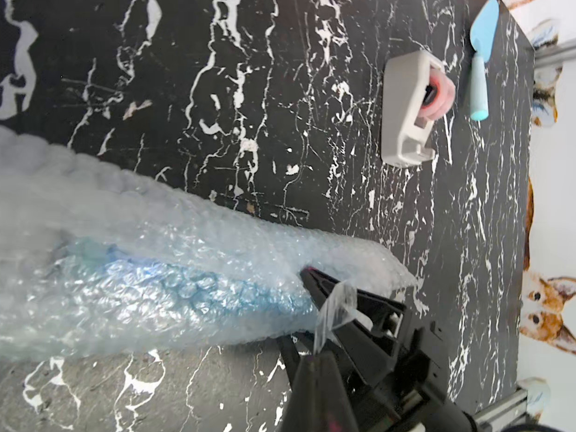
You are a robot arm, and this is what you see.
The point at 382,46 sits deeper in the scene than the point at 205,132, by 4 inches.
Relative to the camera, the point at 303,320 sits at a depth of 9 inches.
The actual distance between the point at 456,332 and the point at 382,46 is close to 16 inches.
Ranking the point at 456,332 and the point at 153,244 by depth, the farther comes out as the point at 456,332.
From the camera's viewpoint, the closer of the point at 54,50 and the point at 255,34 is the point at 54,50.
